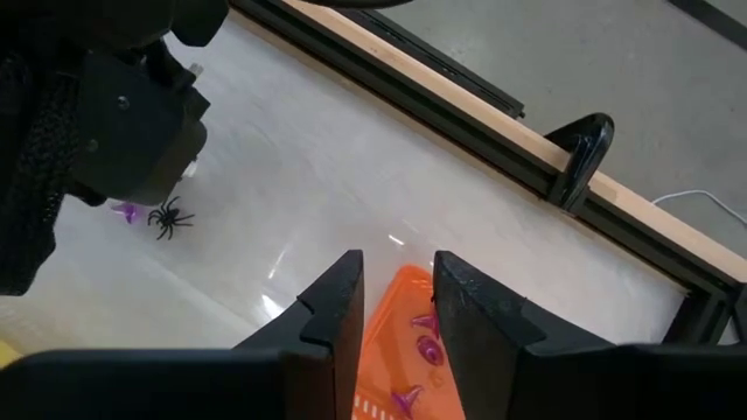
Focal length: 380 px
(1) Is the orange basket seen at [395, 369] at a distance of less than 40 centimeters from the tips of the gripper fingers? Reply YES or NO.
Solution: YES
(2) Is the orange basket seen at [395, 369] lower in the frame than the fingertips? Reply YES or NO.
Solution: YES
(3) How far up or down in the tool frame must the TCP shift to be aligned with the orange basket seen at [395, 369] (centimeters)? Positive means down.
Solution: 15.3
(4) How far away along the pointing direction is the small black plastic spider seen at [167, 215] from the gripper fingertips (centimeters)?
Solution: 16.7
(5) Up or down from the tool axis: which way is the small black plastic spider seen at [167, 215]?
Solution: down
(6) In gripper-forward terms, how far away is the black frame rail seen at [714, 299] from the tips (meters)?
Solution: 0.141
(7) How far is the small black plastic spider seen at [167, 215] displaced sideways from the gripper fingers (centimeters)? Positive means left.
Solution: 16.3
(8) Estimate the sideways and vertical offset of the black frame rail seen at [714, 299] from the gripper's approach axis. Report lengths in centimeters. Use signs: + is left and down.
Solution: [-24.4, 10.6]
